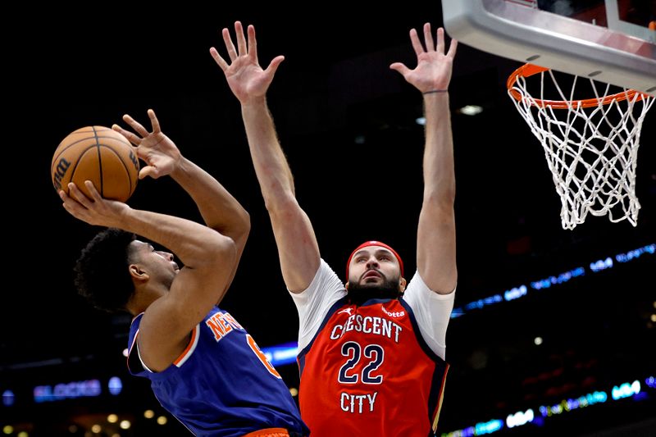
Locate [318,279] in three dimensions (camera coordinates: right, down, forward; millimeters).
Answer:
(-42, 270, 3951)

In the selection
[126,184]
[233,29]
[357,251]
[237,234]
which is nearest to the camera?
[126,184]

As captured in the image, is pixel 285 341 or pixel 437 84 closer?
pixel 437 84

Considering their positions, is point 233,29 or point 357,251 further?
point 233,29

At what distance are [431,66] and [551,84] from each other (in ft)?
6.57

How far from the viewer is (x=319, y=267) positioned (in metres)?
3.97

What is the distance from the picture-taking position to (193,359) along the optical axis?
2.91 m

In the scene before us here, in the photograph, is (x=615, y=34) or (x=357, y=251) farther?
(x=357, y=251)

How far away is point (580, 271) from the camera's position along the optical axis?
29.8ft

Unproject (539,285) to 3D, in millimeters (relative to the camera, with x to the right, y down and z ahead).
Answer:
(2202, 701, 9242)

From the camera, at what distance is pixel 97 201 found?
2.71 m

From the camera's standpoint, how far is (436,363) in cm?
368

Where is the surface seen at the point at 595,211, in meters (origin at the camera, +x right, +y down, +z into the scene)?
(1.21, -0.03, 4.01)

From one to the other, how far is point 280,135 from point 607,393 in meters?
4.51

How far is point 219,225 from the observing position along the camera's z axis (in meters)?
3.36

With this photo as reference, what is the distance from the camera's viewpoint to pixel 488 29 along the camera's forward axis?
2.90 m

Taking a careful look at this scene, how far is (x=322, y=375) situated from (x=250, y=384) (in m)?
0.77

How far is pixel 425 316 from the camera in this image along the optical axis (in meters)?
3.75

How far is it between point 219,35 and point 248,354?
6147 mm

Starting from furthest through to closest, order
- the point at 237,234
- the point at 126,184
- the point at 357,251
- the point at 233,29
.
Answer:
the point at 233,29 > the point at 357,251 > the point at 237,234 > the point at 126,184

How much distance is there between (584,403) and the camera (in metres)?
8.30

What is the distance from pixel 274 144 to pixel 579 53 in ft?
4.46

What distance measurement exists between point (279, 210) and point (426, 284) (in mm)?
710
